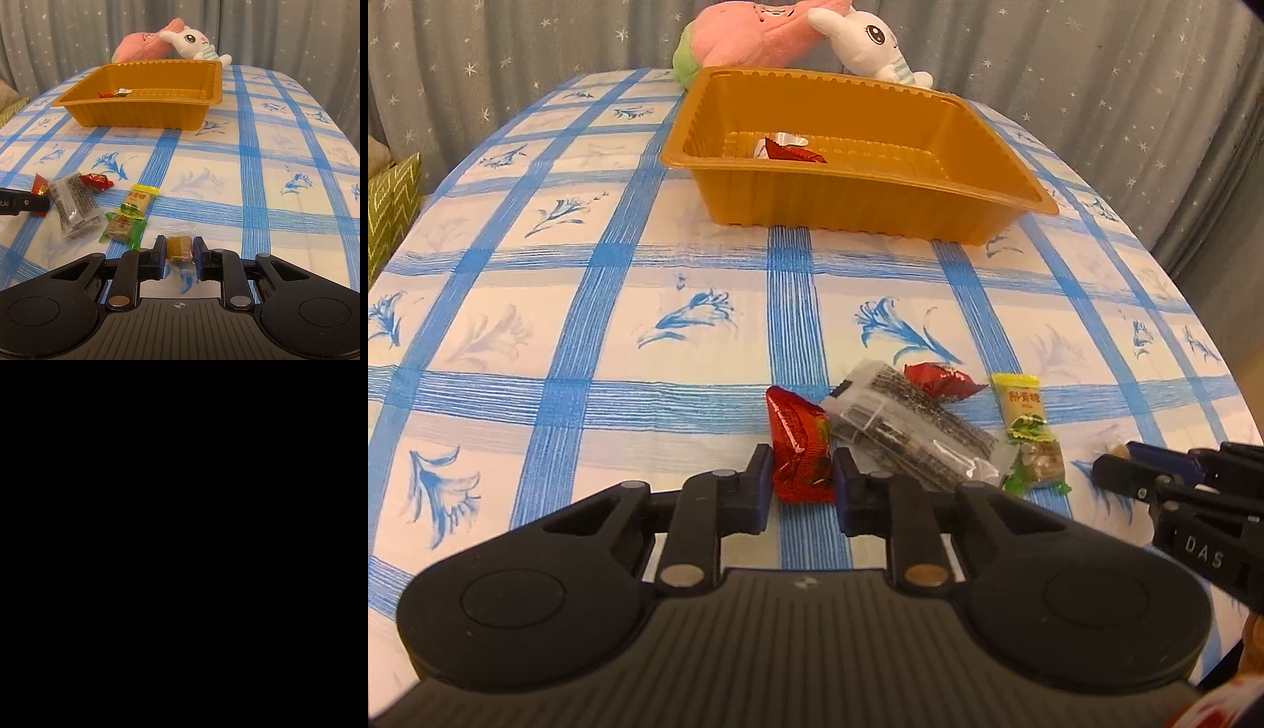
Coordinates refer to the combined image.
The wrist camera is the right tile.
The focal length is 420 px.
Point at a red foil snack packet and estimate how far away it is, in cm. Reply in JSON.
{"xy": [799, 441], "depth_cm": 14.9}
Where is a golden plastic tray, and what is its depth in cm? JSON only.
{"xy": [1001, 167], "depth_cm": 29.7}
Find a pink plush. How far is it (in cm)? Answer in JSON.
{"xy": [748, 34], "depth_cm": 37.8}
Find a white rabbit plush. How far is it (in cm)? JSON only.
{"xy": [872, 39], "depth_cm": 38.3}
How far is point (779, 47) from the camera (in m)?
0.41
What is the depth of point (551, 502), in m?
0.14
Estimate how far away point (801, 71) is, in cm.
33.4
